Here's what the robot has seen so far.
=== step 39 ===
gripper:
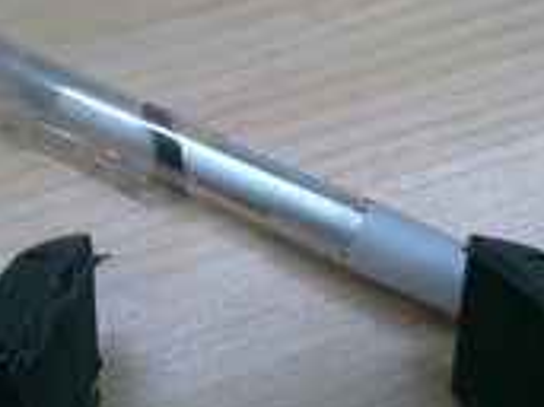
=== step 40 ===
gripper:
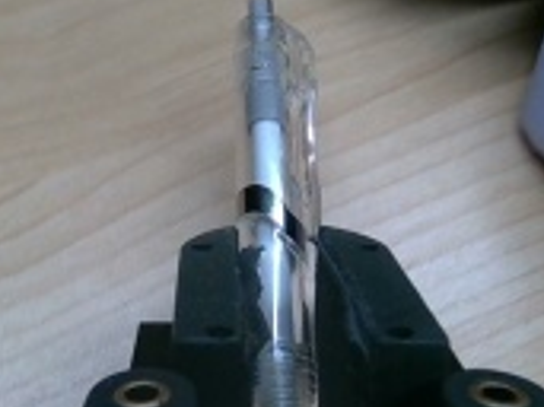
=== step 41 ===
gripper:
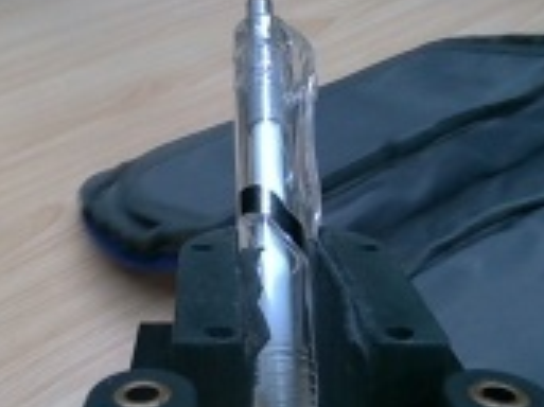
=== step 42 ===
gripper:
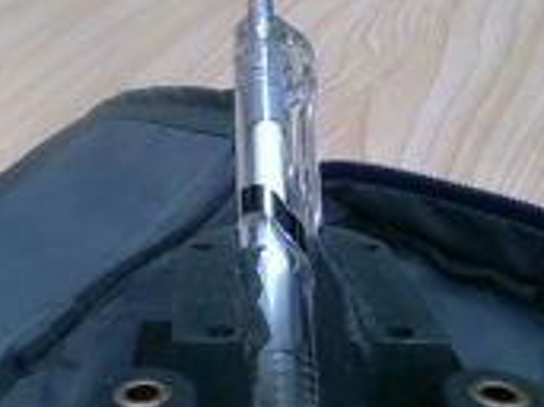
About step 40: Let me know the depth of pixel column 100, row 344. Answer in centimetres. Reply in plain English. Seen from the camera, pixel column 100, row 344 lies at a depth of 12.8 cm.
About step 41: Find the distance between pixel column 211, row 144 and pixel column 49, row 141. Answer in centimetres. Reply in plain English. distance from pixel column 211, row 144 to pixel column 49, row 141 is roughly 8.9 cm
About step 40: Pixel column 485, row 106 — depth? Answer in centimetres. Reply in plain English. In camera coordinates, pixel column 485, row 106 has a depth of 17.7 cm.
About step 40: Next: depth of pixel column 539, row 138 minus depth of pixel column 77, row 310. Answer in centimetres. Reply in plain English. The depth gap between pixel column 77, row 310 and the farther pixel column 539, row 138 is 3.2 cm.
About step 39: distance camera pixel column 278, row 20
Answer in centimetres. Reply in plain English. Pixel column 278, row 20 lies at roughly 15.1 cm from the camera.
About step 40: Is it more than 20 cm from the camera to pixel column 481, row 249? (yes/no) no
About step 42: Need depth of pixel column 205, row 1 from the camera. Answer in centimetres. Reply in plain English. The range from the camera to pixel column 205, row 1 is 37.5 cm.
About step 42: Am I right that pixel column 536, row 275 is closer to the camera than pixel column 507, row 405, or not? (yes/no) no
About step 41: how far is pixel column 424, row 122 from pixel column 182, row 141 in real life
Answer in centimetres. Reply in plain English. The segment joining pixel column 182, row 141 and pixel column 424, row 122 has a length of 10.2 cm.
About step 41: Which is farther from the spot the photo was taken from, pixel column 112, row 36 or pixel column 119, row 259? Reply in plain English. Of pixel column 112, row 36 and pixel column 119, row 259, the one with the larger depth is pixel column 112, row 36.
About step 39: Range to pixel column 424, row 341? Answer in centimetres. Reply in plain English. Relative to the camera, pixel column 424, row 341 sits at a depth of 11.2 cm.
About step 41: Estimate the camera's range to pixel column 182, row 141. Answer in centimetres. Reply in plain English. Measured from the camera, pixel column 182, row 141 is 30.2 cm away.
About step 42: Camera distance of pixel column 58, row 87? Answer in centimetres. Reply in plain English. Pixel column 58, row 87 sits 31.4 cm from the camera.
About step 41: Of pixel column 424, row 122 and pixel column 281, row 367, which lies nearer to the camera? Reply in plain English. For pixel column 424, row 122 versus pixel column 281, row 367, closer to the camera is pixel column 281, row 367.
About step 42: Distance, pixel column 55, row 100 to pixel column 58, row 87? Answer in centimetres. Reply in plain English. Pixel column 55, row 100 and pixel column 58, row 87 sit about 1.0 cm from each other.
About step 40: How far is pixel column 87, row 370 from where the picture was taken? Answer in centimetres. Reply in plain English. Along the camera's viewing axis, pixel column 87, row 370 is 12.5 cm out.
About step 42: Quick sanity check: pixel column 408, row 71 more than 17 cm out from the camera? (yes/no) yes
